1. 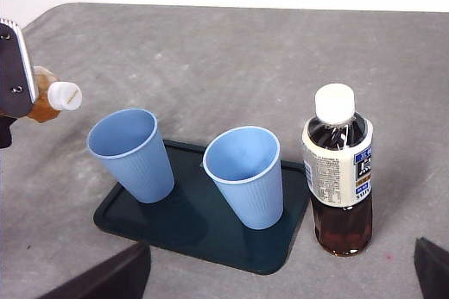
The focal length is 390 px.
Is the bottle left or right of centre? right
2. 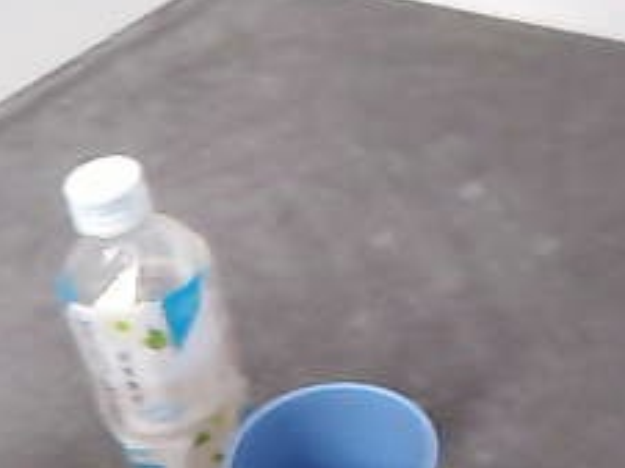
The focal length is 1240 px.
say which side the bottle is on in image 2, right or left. left
